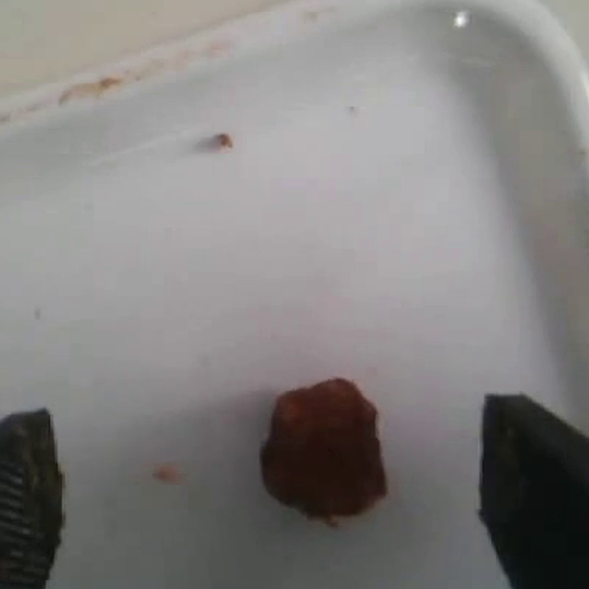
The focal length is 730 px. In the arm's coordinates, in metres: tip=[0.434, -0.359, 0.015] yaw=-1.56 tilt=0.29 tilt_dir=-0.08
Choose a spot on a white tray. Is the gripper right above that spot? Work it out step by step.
White tray: at (412, 228)
Going straight down, the gripper lands at: (263, 433)
Error right in the picture: about 0.031 m
Error up in the picture: about 0.037 m
Picture right, in the arm's axes = (cos(yaw), sin(yaw)) = (cos(-1.56), sin(-1.56)) = (0.011, -1.000)
Picture up, in the arm's axes = (-sin(yaw), cos(yaw)) = (1.000, 0.011)
Move = error right * picture right + error up * picture up = 0.031 * (0.011, -1.000) + 0.037 * (1.000, 0.011) = (0.037, -0.031) m
Goal = tip + move = (0.434, -0.359) + (0.037, -0.031) = (0.471, -0.390) m
Length of the move = sqrt(0.037^2 + (-0.031)^2) = 0.048 m
Lined up (within 0.02 m)? 0.048 >= 0.02, so no
